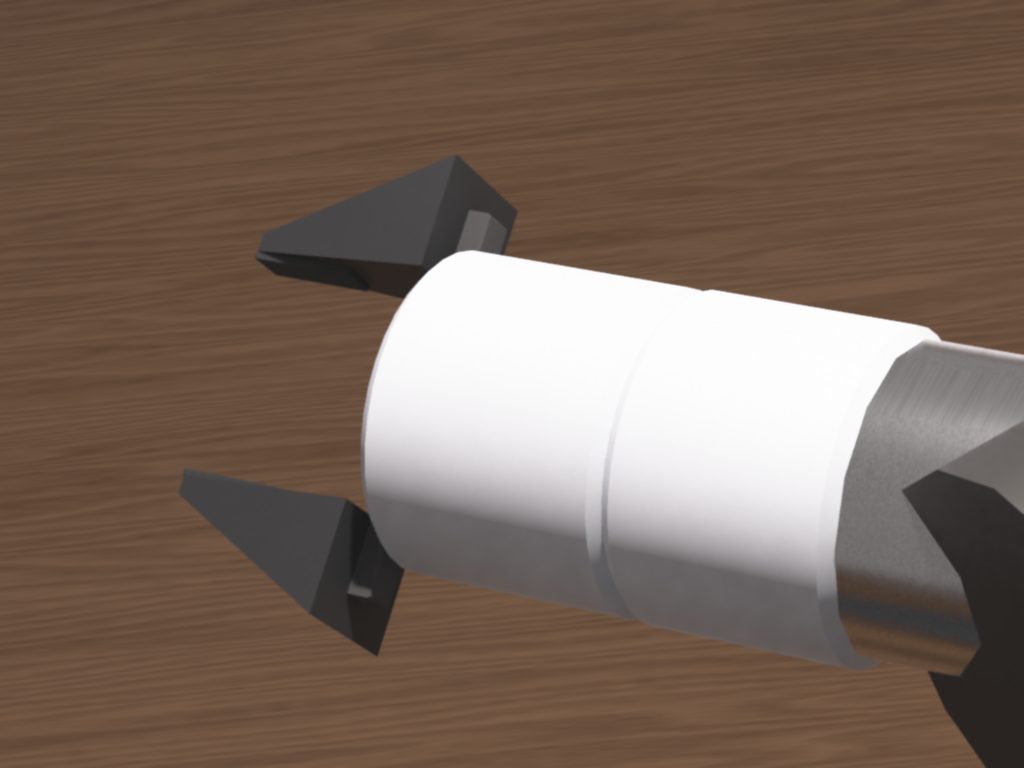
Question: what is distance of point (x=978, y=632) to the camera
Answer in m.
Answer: 0.81

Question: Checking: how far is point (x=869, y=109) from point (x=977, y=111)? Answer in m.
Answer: 0.07

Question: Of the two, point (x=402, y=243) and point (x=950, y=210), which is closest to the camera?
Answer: point (x=402, y=243)

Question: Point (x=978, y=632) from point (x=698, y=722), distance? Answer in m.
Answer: 1.45

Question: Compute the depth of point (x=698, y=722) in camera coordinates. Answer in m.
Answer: 2.25

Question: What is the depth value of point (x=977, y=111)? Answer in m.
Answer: 2.62

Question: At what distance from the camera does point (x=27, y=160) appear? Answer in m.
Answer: 2.68

